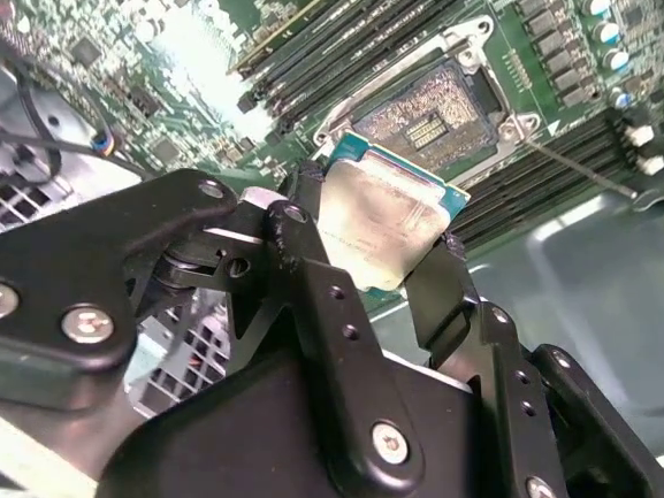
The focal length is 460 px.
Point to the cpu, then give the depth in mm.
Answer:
(384, 222), 143 mm

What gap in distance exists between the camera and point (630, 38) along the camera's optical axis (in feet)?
0.686

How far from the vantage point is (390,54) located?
217 mm

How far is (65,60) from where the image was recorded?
22.6 cm

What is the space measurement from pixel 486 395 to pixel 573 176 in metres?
0.203

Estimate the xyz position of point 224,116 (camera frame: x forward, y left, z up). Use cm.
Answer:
(23.9, 5.6, 6.9)

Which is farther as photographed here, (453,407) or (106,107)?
(106,107)

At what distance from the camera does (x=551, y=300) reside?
0.231 metres

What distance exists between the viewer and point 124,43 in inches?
8.65

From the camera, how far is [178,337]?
0.789 feet

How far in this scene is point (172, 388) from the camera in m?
0.285

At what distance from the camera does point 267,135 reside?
0.801 ft

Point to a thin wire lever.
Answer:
(574,167)

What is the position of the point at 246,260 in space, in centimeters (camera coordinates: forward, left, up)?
(10.5, 1.9, -0.3)

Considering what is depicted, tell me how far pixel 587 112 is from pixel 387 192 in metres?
0.157

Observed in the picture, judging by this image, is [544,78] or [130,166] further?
[130,166]

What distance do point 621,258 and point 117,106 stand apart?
27.0cm

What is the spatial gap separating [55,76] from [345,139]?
0.183m

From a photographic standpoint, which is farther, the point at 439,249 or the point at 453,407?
the point at 439,249
